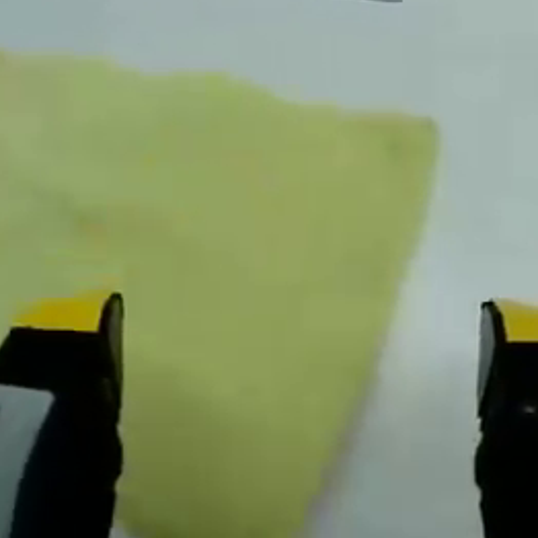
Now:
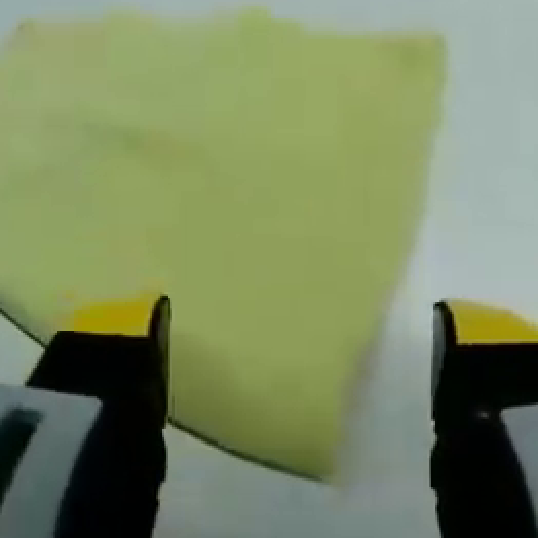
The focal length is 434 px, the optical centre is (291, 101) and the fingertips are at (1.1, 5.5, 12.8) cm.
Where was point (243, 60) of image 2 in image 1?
[211, 132]
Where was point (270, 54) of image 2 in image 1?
[240, 127]
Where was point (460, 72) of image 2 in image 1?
[453, 146]
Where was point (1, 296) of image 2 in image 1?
out of view
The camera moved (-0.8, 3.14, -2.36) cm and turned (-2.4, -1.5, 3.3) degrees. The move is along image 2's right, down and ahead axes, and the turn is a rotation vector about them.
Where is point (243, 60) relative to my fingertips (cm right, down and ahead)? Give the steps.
Match in image 1: (211, 132)
Lens distortion: small
Without the rotation = (211, 132) rotated by (2.4, 1.5, -3.3) degrees = (224, 118)
Disparity in y = 118 - 60 = 58 px
Pixels from centre = 118 - 101 = 17 px
Depth = (focal length × move down - pixels from centre × move ahead) / disparity = (434 × 3.14 - 17 × (-2.36)) / 58 = (1362.76 - (-40.12)) / 58 = 1402.88 / 58 = 24.2 cm
Right of the camera = (x - centre x) × depth / focal length = (243 - 291) × 24.2 / 434 = -2.7 cm
Down from the camera = (y - centre y) × depth / focal length = (60 - 101) × 24.2 / 434 = -2.3 cm
Offset = (right, down, depth) - fingertips = (-2.7, -2.3, 24.2) - (1.1, 5.5, 12.8) = (-3.8, -7.8, 11.4) cm
Between the fingers? no
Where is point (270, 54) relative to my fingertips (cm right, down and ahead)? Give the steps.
Match in image 1: (240, 127)
Lens distortion: small
Without the rotation = (240, 127) rotated by (2.4, 1.5, -3.3) degrees = (253, 111)
Disparity in y = 111 - 54 = 57 px
Pixels from centre = 111 - 101 = 10 px
Depth = (focal length × move down - pixels from centre × move ahead) / disparity = (434 × 3.14 - 10 × (-2.36)) / 57 = (1362.76 - (-23.6)) / 57 = 1386.36 / 57 = 24.3 cm
Right of the camera = (x - centre x) × depth / focal length = (270 - 291) × 24.3 / 434 = -1.2 cm
Down from the camera = (y - centre y) × depth / focal length = (54 - 101) × 24.3 / 434 = -2.6 cm
Offset = (right, down, depth) - fingertips = (-1.2, -2.6, 24.3) - (1.1, 5.5, 12.8) = (-2.3, -8.1, 11.5) cm
Between the fingers? no
